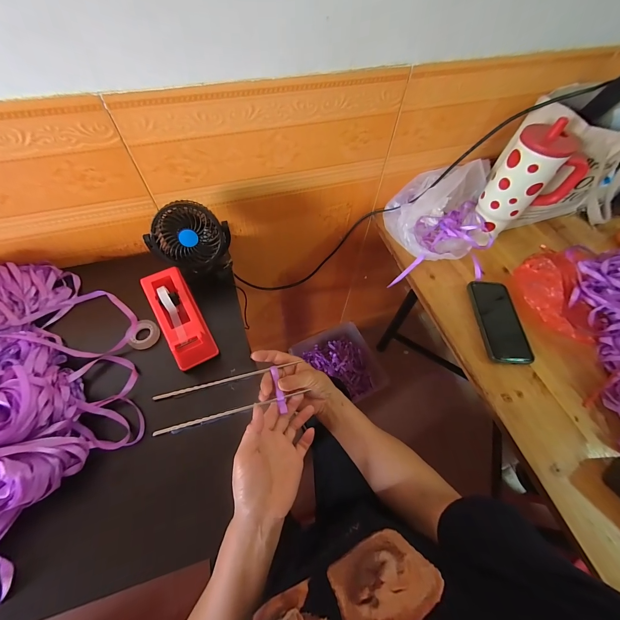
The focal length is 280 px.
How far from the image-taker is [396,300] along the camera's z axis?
3.650 feet

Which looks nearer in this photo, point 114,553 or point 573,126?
point 114,553

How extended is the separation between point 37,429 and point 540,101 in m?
0.951

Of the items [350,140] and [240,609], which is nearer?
[240,609]

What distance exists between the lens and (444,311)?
0.540 meters

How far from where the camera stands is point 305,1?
428 millimetres

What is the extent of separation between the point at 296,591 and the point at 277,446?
13.7cm

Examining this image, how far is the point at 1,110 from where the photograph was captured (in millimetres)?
342

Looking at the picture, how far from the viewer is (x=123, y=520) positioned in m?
0.363

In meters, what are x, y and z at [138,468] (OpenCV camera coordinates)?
(-0.238, 0.219, 0.388)

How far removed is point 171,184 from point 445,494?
2.072 ft

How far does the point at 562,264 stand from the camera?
1.840ft

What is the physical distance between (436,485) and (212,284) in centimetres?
47.7

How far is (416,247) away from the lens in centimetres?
55.4

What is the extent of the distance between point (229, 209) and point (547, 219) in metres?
0.758

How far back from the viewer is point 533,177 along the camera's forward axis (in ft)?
1.570

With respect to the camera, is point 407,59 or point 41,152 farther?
point 407,59

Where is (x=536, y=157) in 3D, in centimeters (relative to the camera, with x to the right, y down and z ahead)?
(36.9, -24.9, 45.7)

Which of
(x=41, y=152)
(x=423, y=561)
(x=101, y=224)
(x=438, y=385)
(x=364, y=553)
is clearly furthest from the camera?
(x=438, y=385)

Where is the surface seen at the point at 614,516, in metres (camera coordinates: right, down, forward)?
(0.409, 0.277, 0.376)

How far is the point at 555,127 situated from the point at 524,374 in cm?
40.3

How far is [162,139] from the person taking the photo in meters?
0.420

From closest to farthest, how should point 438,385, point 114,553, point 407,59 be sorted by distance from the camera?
1. point 114,553
2. point 407,59
3. point 438,385
